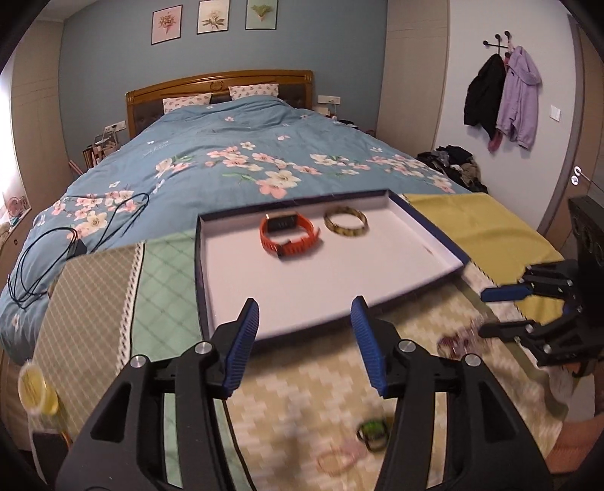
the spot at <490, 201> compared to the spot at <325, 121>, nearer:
The spot at <490, 201>
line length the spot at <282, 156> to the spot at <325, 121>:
33 inches
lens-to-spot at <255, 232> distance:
12 inches
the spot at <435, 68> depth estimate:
54 inches
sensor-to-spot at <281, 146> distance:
37 inches
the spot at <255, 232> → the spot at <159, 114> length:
83 inches
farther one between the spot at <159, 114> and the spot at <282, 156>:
The spot at <159, 114>
